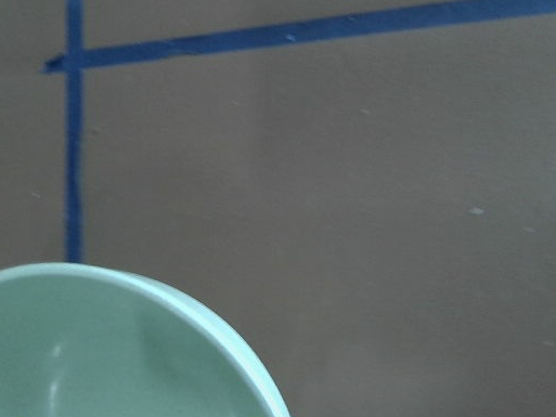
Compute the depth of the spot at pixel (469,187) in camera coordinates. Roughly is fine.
21 centimeters
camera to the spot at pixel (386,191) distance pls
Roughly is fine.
22 centimeters
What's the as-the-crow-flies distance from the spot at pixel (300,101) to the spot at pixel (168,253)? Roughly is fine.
9 centimeters
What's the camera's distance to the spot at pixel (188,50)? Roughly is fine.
24 centimeters
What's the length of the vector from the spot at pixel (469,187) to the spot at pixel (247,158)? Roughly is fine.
10 centimeters
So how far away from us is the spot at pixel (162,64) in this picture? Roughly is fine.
24 centimeters
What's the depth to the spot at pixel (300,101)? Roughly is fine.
23 centimeters
